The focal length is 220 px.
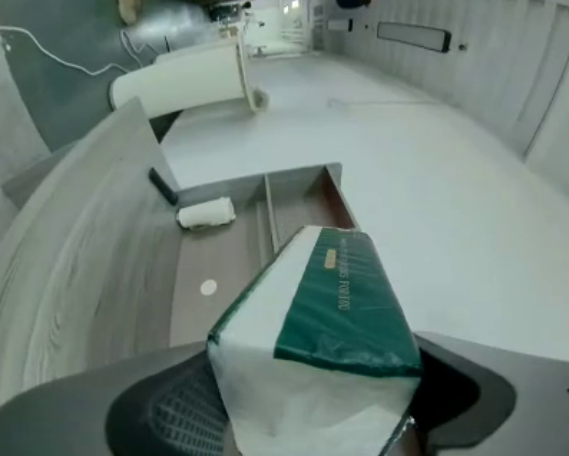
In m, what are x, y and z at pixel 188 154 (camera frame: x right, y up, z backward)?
(-0.563, 0.428, -1.195)

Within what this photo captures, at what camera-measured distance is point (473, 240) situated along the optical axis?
2.011 ft

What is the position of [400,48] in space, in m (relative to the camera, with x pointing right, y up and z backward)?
(1.387, 2.304, -2.029)

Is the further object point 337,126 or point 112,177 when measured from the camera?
point 337,126

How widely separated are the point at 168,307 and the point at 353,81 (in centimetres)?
263.8

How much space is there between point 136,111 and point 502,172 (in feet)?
5.584

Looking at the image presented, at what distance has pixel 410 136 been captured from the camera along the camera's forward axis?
1.140 m

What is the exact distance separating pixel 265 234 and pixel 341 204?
0.899 feet

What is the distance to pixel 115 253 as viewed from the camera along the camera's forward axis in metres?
0.413

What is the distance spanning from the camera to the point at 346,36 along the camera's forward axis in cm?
319.7

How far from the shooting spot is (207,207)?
0.736 metres

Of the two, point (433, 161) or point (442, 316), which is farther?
point (433, 161)

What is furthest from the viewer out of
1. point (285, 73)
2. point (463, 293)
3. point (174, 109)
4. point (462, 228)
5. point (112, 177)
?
point (285, 73)

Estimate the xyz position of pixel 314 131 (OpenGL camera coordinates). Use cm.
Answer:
(17.2, 58.6, -123.3)

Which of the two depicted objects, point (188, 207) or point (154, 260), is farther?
point (188, 207)

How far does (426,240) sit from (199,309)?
0.754 meters

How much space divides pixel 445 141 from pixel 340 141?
0.701 m

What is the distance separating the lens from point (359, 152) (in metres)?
1.036

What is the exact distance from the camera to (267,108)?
1.528 meters

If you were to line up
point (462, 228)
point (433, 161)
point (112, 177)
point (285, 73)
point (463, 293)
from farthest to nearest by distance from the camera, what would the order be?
1. point (285, 73)
2. point (433, 161)
3. point (462, 228)
4. point (463, 293)
5. point (112, 177)

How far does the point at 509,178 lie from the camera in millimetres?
824

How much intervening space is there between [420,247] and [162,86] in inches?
57.72

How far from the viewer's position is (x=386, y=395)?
5.3cm
